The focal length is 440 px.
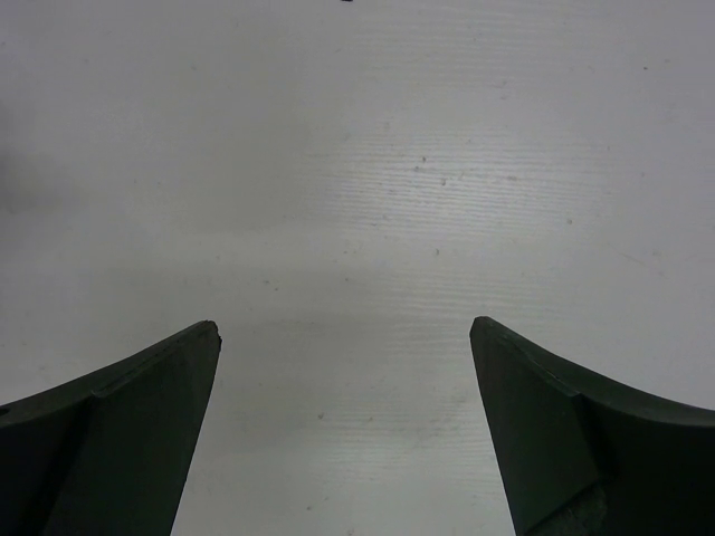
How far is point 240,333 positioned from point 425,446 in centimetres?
14.1

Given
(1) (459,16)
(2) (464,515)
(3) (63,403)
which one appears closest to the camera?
(3) (63,403)

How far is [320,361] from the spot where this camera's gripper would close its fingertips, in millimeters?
142

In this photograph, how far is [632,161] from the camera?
0.28 meters

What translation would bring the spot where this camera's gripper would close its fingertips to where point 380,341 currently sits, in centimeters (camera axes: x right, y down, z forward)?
(1.9, 2.6, 13.5)

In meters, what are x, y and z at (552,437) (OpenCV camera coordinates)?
(0.038, 0.033, 0.087)

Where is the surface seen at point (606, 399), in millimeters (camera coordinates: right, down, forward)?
(44, 23, 78)

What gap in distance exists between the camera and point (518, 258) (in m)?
0.28

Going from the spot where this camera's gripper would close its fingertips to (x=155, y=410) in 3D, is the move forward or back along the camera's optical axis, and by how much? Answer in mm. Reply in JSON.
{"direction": "back", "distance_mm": 46}

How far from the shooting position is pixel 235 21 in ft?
0.89

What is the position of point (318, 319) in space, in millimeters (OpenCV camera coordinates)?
(-26, 31, 283)

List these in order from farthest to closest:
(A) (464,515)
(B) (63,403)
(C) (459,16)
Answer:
(A) (464,515) → (C) (459,16) → (B) (63,403)

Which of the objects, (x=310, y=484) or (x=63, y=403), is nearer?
(x=63, y=403)

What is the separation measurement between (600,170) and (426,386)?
0.18 m

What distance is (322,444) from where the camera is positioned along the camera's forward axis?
0.29 m

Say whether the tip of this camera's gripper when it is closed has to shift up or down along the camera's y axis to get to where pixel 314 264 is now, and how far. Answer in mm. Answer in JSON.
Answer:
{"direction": "up", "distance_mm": 24}

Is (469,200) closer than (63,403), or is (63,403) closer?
(63,403)

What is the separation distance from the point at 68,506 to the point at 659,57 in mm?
357

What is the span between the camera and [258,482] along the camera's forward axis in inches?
11.39

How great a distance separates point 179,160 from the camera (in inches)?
10.83

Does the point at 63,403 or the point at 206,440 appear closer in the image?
the point at 63,403

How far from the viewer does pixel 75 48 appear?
270 millimetres

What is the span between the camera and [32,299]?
279 millimetres

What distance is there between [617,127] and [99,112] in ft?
1.07

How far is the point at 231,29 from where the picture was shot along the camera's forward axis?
0.887 ft

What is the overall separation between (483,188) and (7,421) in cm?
26.1

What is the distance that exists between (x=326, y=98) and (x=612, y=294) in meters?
0.22
